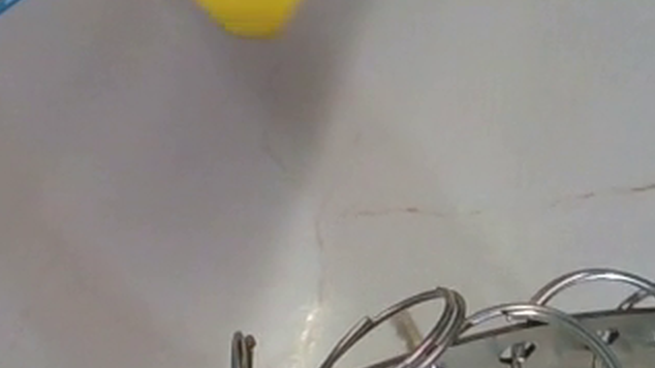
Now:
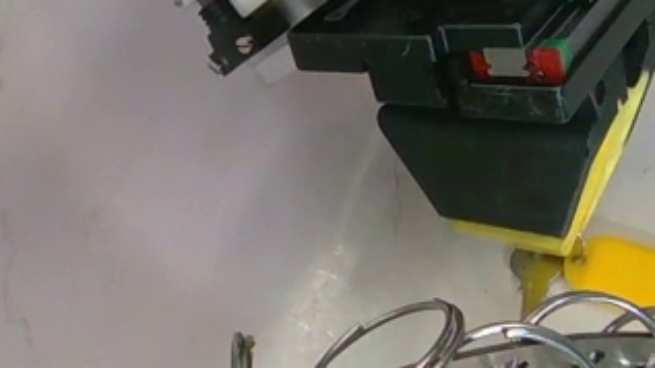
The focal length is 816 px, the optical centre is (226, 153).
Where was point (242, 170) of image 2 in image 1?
[170, 248]
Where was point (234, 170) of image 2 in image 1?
[162, 249]
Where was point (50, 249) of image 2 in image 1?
out of view
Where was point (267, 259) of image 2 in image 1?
[200, 335]
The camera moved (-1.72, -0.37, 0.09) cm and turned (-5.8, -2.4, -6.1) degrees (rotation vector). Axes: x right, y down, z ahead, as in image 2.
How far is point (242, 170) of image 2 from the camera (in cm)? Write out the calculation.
Match in image 1: (170, 248)
Lens distortion: small
With the camera's turn undone = (170, 248) rotated by (5.8, 2.4, 6.1) degrees = (199, 160)
Disparity in x = 199 - 242 = -43 px
Pixels from centre = 199 - 226 = -27 px
Depth = (focal length * move right - pixels from centre * move ahead) / disparity = (816 * (-1.72) - (-27) * 0.09) / (-43) = (-1403.52 - (-2.43)) / (-43) = -1401.09 / (-43) = 32.6 cm
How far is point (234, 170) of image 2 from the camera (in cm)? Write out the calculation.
Match in image 1: (162, 249)
Lens distortion: small
With the camera's turn undone = (162, 249) rotated by (5.8, 2.4, 6.1) degrees = (191, 161)
Disparity in x = 191 - 234 = -43 px
Pixels from centre = 191 - 226 = -35 px
Depth = (focal length * move right - pixels from centre * move ahead) / disparity = (816 * (-1.72) - (-35) * 0.09) / (-43) = (-1403.52 - (-3.15)) / (-43) = -1400.37 / (-43) = 32.6 cm
